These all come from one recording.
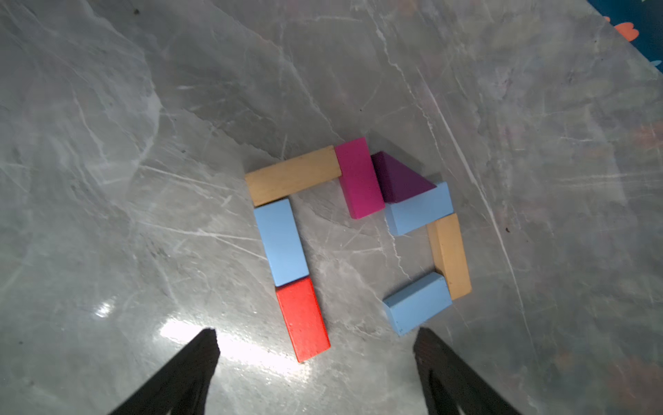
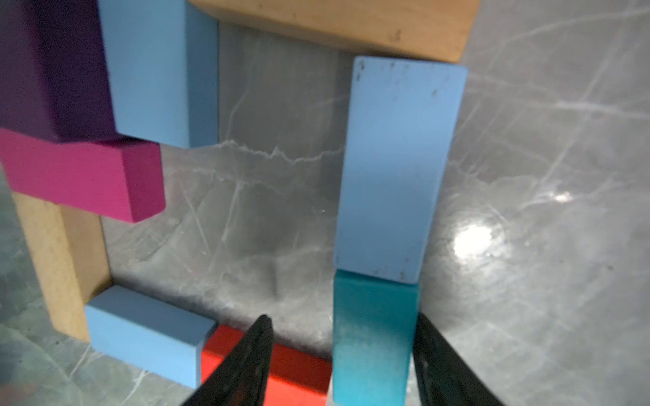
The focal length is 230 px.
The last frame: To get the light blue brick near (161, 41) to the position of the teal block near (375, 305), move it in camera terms 6.5 cm to the right, 7.6 cm down and 1.1 cm forward.
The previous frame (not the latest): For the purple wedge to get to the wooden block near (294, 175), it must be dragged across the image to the left.
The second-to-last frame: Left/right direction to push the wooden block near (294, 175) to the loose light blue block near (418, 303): right.
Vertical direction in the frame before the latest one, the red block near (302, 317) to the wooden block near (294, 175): up.
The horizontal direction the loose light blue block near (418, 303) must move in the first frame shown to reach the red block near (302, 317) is left.
